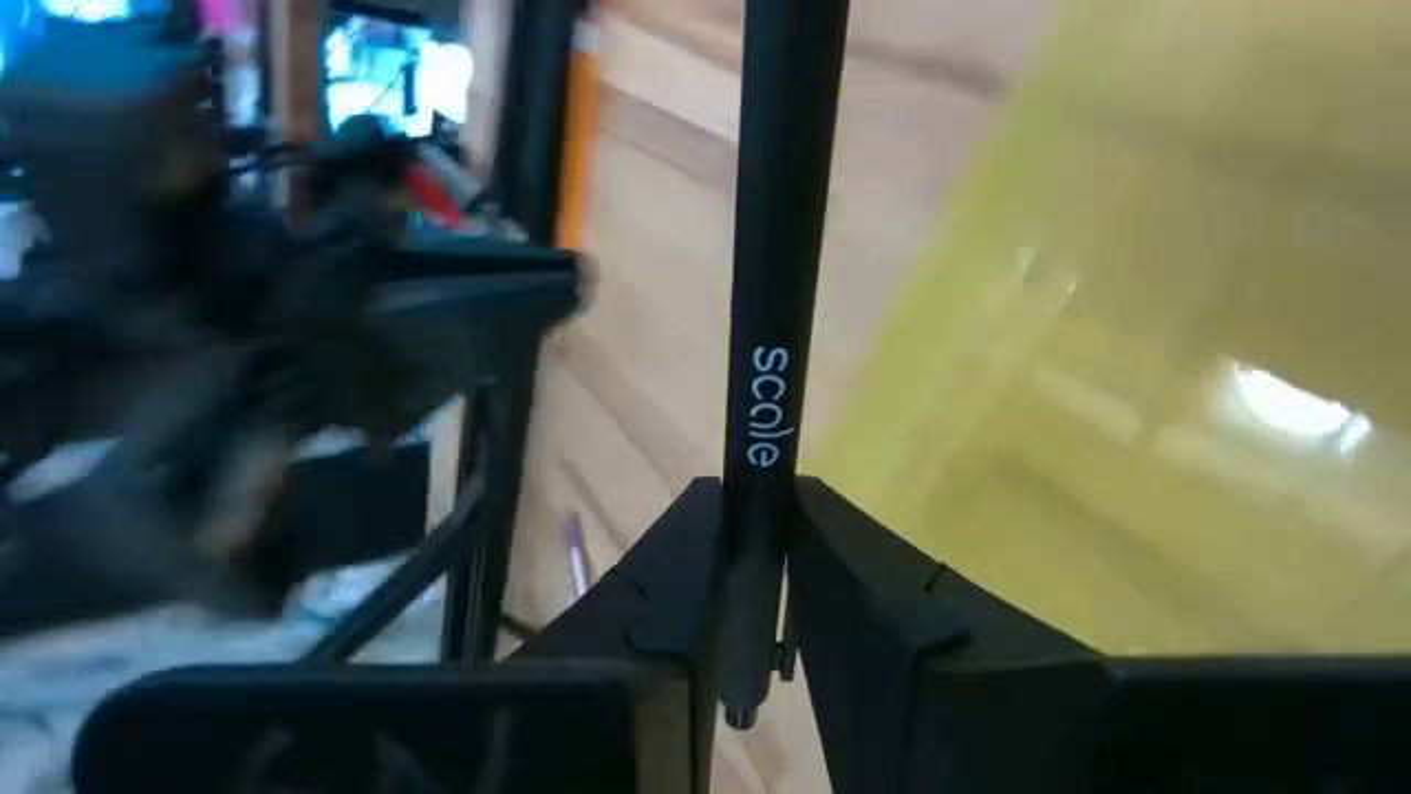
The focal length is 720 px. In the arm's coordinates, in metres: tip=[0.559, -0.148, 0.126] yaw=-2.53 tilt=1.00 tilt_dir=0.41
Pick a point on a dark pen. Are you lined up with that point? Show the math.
Dark pen: pixel (777, 243)
Going straight down, the gripper lands at: (1163, 421)
Gap right in the picture ≈ 0.018 m (as if seen from straight overhead; perspective puts the point's pixel left of the landing spot)
Gap up in the picture ≈ 0.040 m
Picture right, in the arm's axes = (cos(yaw), sin(yaw)) = (cos(-2.53), sin(-2.53)) = (-0.819, -0.574)
Picture up, in the arm's axes = (-sin(yaw), cos(yaw)) = (0.574, -0.819)
Move = gap right × picture right + gap up × picture up = 0.018 × (-0.819, -0.574) + 0.040 × (0.574, -0.819) = (0.008, -0.043) m
New position = tip + move = (0.559, -0.148) + (0.008, -0.043) = (0.567, -0.191) m
Distance to move = √(0.008² + (-0.043)²) = 0.044 m
Lined up (within 0.02 m)? 0.044 ≥ 0.02, so no
